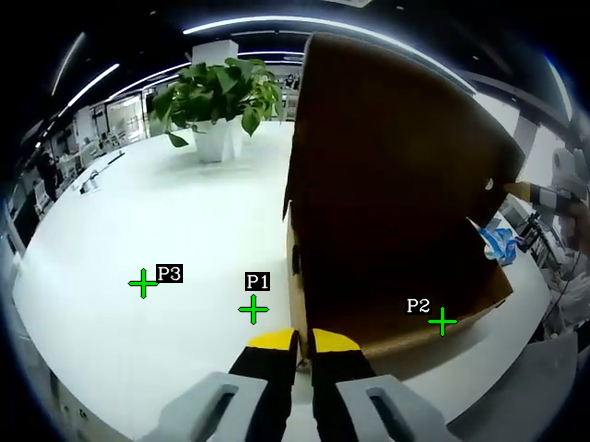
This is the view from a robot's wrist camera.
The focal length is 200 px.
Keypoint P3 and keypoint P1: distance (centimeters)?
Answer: 17.1cm
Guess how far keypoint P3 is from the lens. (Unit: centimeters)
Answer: 20.0cm
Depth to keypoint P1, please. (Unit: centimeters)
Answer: 20.5cm
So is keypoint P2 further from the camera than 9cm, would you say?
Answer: yep
